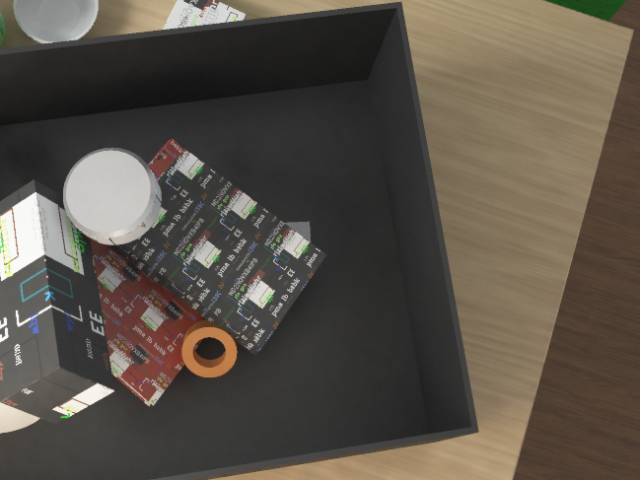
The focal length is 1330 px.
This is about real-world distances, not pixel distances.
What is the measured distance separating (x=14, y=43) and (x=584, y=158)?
0.62 metres

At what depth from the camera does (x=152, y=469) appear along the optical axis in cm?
133.8

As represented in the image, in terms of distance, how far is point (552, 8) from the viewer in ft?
4.84

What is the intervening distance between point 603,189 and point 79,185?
3.904 feet

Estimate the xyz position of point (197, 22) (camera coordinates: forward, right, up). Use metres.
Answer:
(1.403, -0.129, 0.230)

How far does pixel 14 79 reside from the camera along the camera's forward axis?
1253 mm

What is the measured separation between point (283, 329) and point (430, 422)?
179mm

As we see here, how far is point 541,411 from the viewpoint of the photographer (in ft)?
6.87

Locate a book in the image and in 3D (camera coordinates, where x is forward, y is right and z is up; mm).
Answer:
(223, 252), at (1290, -94, -12)

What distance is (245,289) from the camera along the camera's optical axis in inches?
50.57

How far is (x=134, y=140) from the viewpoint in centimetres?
140.0

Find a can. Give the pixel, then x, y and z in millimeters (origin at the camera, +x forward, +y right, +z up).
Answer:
[111,196], at (1195, -187, 39)

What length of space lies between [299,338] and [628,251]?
946mm

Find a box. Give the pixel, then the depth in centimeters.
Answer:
[43,307], 112.8 centimeters

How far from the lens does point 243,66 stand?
52.08 inches

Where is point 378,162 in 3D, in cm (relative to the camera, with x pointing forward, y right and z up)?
(142.0, 6.2, 8.3)

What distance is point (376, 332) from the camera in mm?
1384
